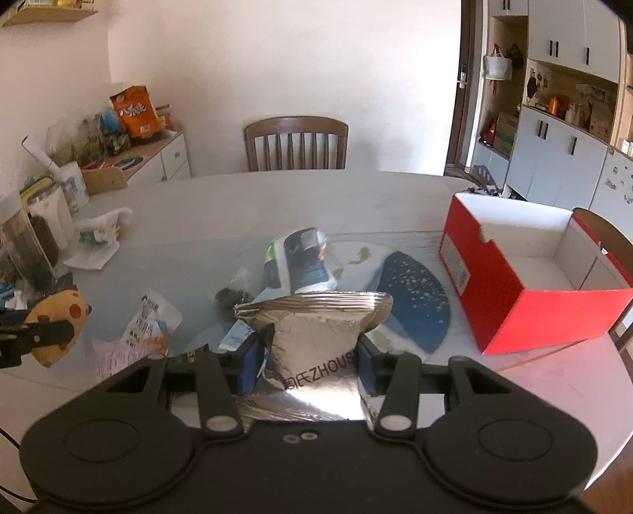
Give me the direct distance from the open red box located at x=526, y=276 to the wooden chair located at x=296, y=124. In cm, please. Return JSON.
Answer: {"estimate_cm": 108.3}
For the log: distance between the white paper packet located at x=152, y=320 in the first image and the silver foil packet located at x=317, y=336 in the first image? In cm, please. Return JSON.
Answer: {"estimate_cm": 24.9}
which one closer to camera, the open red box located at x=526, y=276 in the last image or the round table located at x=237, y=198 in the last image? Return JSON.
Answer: {"estimate": "open red box"}
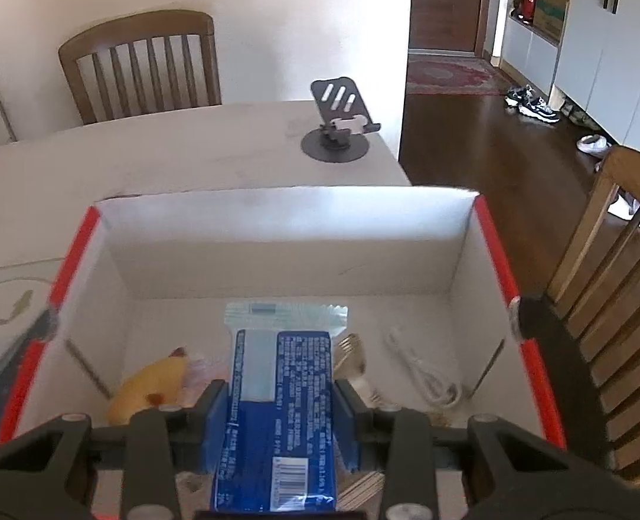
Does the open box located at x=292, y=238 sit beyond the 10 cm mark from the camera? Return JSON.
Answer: {"estimate": true}
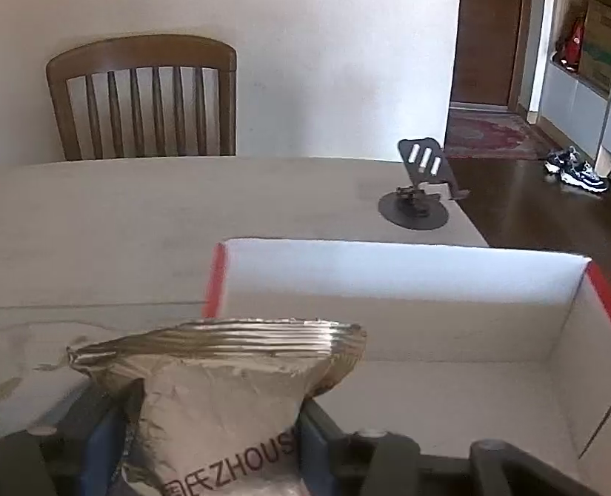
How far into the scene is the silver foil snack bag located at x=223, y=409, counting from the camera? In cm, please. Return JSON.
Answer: {"estimate_cm": 12.5}
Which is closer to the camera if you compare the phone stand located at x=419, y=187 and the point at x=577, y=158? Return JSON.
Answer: {"estimate": "phone stand located at x=419, y=187"}
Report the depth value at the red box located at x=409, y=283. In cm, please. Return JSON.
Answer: {"estimate_cm": 39.3}
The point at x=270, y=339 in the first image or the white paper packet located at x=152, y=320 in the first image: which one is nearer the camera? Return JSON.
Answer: {"estimate": "point at x=270, y=339 in the first image"}
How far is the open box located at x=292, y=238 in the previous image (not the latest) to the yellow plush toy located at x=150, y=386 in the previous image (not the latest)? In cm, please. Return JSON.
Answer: {"estimate_cm": 14.4}
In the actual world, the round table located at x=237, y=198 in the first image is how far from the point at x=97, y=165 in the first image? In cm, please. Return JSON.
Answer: {"estimate_cm": 64.6}
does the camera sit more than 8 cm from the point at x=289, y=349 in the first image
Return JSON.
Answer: {"estimate": true}
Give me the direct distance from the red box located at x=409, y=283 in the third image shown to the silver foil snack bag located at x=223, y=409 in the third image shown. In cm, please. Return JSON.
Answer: {"estimate_cm": 28.4}
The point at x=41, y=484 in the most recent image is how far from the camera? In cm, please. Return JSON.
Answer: {"estimate_cm": 6.8}
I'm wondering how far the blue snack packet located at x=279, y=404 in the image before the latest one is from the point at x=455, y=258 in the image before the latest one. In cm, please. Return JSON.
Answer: {"estimate_cm": 23.5}
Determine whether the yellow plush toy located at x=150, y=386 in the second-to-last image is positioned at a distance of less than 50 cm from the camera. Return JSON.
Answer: {"estimate": true}
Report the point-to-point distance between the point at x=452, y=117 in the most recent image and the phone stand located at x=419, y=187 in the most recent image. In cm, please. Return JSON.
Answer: {"estimate_cm": 252.1}
